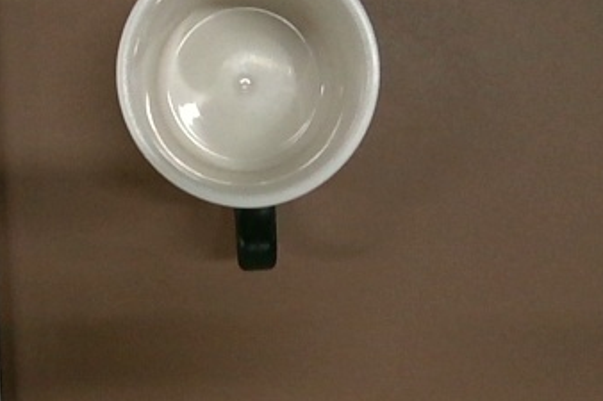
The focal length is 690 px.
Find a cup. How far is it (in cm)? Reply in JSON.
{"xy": [248, 73], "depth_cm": 32.6}
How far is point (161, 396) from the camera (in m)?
0.35
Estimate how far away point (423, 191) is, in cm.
33.7
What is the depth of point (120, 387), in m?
0.35
